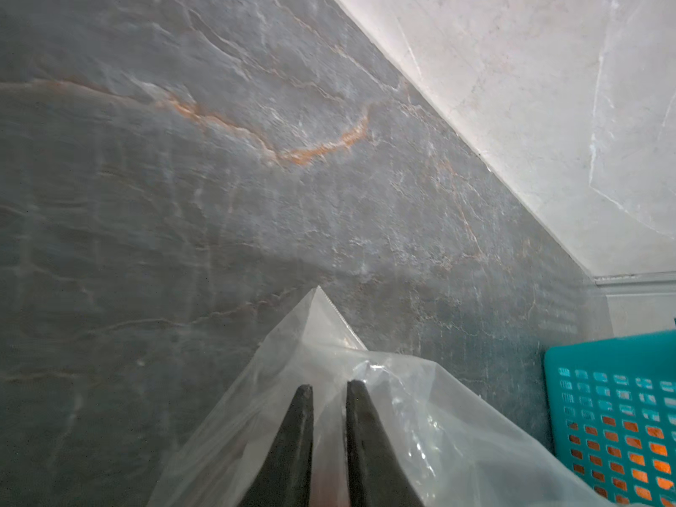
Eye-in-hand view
* **depth reading for the point at x=606, y=434:** 10 inches.
* **depth reading for the point at x=161, y=162:** 4 inches.
* **depth reading for the point at x=387, y=117:** 7 inches.
* **depth reading for the point at x=662, y=443:** 9 inches.
* **depth reading for the point at x=96, y=138:** 3 inches.
* **depth reading for the point at x=389, y=167:** 7 inches.
* **estimated depth of the point at x=371, y=173:** 7 inches.
* **direct distance the point at x=161, y=162–the point at x=387, y=117:** 6 inches.
